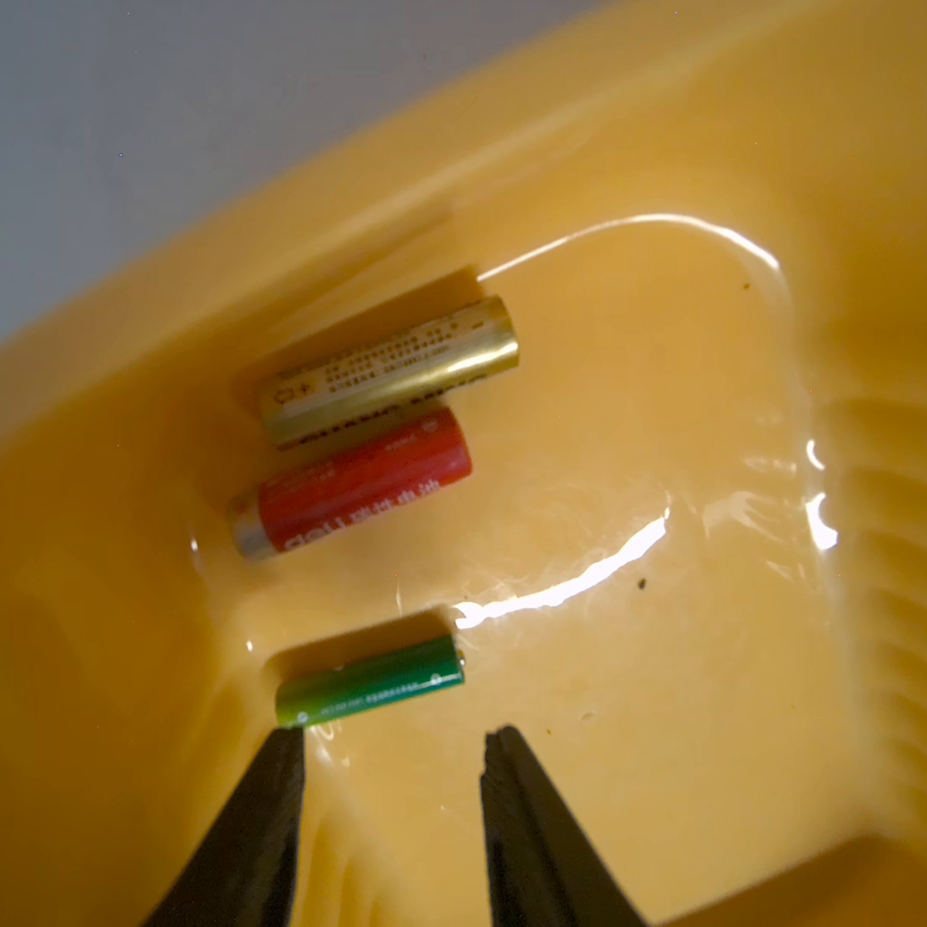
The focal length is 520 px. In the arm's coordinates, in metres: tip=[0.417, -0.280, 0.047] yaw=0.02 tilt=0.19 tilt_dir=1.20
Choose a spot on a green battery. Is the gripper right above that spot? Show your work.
Green battery: pixel (392, 677)
Going straight down, the gripper lands at: (390, 645)
Offset right in the image: about 0.000 m
Offset up in the image: about -0.005 m
Image right, in the arm's axes = (cos(yaw), sin(yaw)) = (cos(0.02), sin(0.02)) = (1.000, 0.020)
Image up, in the arm's axes = (-sin(yaw), cos(yaw)) = (-0.020, 1.000)
Move = offset right * image right + offset up * image up = 0.000 * (1.000, 0.020) + (-0.005) * (-0.020, 1.000) = (0.000, -0.005) m
New position = tip + move = (0.417, -0.280) + (0.000, -0.005) = (0.417, -0.285) m
Length of the move = sqrt(0.000^2 + (-0.005)^2) = 0.005 m
Lined up (within 0.02 m)? 0.005 < 0.02, so yes
